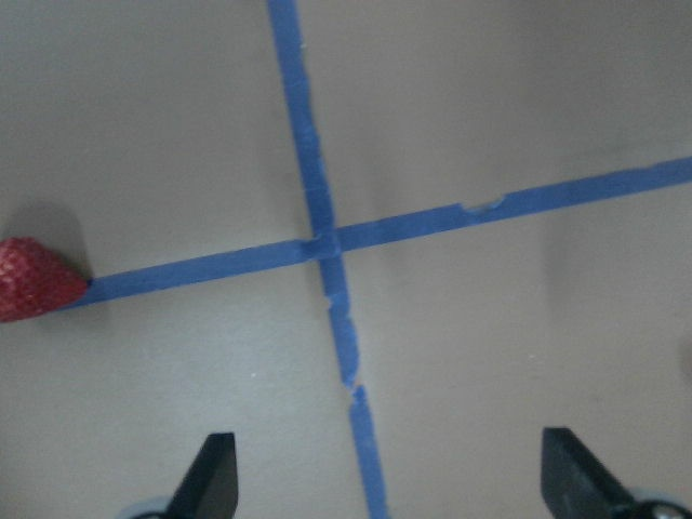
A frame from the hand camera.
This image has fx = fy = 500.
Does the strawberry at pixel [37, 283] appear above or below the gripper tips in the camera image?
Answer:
Above
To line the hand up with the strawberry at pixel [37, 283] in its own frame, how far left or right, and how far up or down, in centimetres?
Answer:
Left 12.2cm; up 4.8cm
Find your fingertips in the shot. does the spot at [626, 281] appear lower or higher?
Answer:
Higher
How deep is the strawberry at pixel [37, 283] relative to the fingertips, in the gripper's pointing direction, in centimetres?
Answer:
2.1cm
